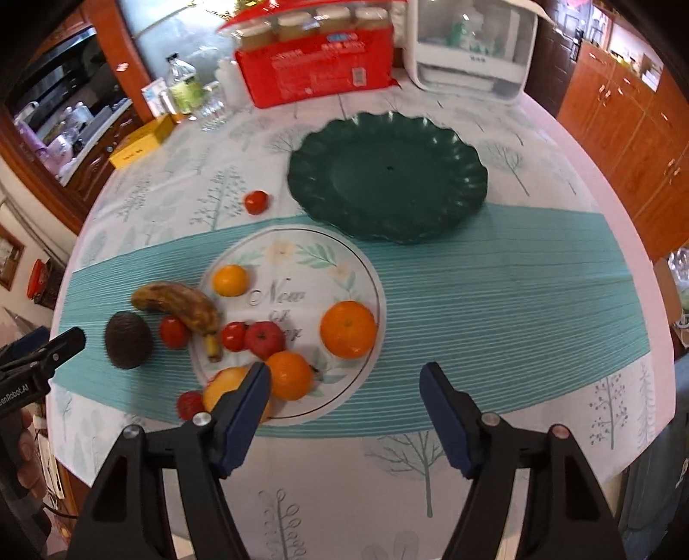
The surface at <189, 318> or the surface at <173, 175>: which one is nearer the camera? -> The surface at <189, 318>.
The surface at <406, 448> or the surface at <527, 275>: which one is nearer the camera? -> The surface at <406, 448>.
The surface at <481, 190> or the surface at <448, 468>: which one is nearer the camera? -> The surface at <448, 468>.
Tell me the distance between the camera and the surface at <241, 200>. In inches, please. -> ~12.0 in.
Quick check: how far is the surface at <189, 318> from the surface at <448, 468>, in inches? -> ~10.6 in.
